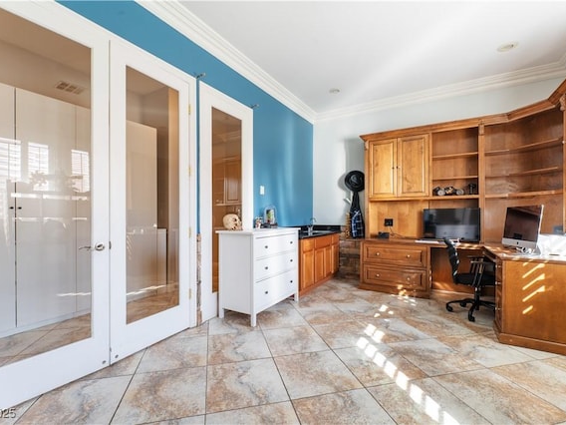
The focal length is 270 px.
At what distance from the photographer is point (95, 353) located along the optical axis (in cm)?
188

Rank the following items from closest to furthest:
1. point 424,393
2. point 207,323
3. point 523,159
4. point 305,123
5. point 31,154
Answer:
point 424,393, point 31,154, point 207,323, point 523,159, point 305,123

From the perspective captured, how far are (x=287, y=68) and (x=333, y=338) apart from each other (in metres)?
3.26

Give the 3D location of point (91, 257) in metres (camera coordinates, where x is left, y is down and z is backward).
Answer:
(1.40, 0.33, -1.92)

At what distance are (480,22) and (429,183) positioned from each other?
6.29 ft

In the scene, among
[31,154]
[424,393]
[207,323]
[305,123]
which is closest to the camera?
[424,393]

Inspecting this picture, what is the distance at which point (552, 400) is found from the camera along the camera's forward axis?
1646 millimetres

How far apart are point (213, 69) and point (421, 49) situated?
2394 mm

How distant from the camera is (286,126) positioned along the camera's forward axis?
435 cm

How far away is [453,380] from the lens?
5.98 feet

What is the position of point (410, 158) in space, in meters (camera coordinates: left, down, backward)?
(-1.90, -0.81, -4.04)

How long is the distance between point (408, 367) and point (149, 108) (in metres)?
2.95

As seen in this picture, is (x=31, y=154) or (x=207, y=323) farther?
(x=207, y=323)

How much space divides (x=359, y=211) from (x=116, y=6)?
4064mm

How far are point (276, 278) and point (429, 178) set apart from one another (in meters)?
2.68

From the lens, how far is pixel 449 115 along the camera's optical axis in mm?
4164

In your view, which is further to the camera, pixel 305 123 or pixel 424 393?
pixel 305 123

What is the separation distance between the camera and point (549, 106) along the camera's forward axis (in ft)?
9.94

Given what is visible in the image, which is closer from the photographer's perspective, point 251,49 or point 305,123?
point 251,49

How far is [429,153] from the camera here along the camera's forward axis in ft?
12.9

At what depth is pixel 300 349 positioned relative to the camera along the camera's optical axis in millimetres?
2222

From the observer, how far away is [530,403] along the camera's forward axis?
5.31 feet

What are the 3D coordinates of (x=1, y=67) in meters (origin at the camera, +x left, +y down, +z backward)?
(1.87, -0.96, -1.74)
